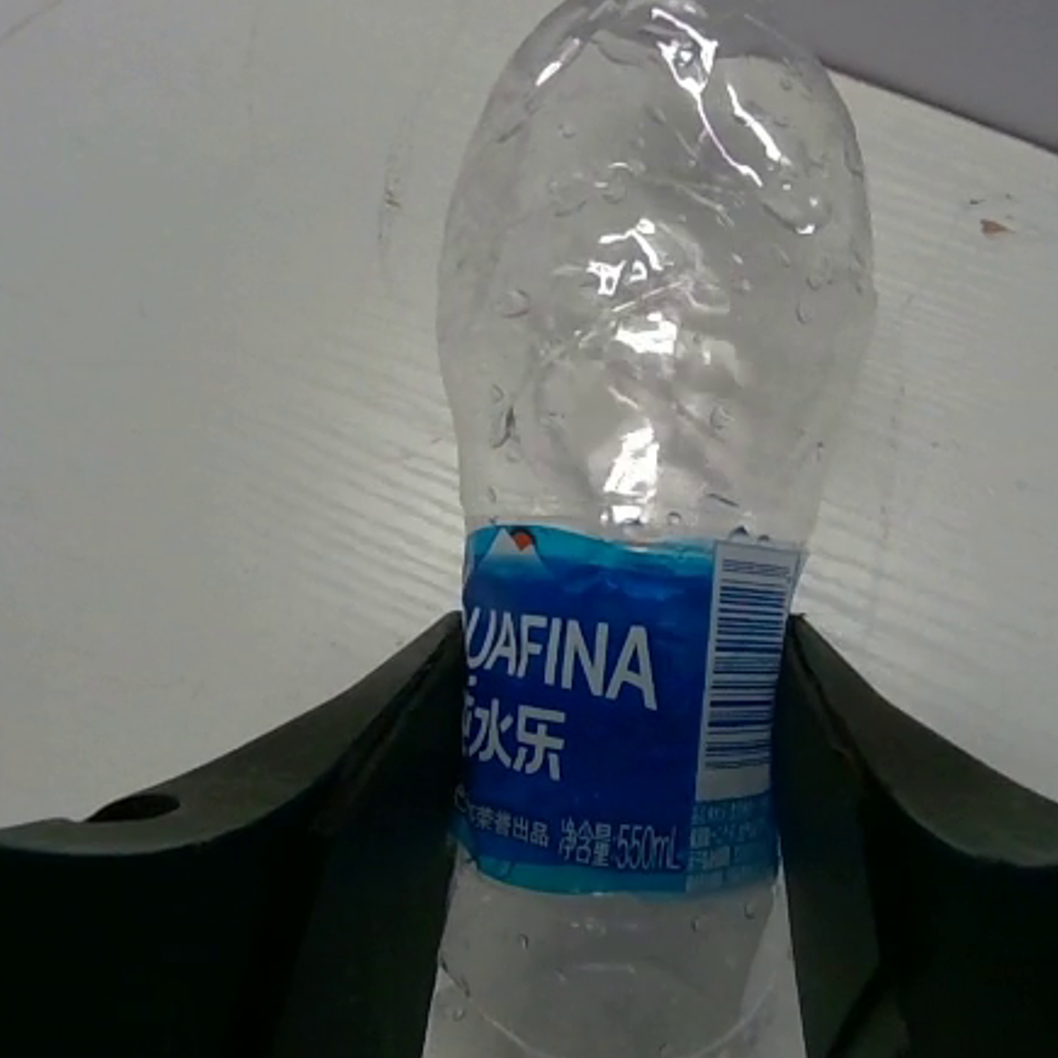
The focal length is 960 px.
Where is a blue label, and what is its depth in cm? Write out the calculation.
Location: (621, 660)
Opposite edges: (608, 890), (633, 546)
Apparent size = √((633 − 608)² + (890 − 546)²) = 345 px
Physical size ≈ 4.2 cm
Depth = focal length × physical size ÷ apparent size = 960 × 4.2 ÷ 345 = 11.7 cm
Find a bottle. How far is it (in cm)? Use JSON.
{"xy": [657, 302], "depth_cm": 14.0}
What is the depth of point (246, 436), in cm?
19.9
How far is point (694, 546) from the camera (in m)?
0.12
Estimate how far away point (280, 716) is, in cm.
19.1
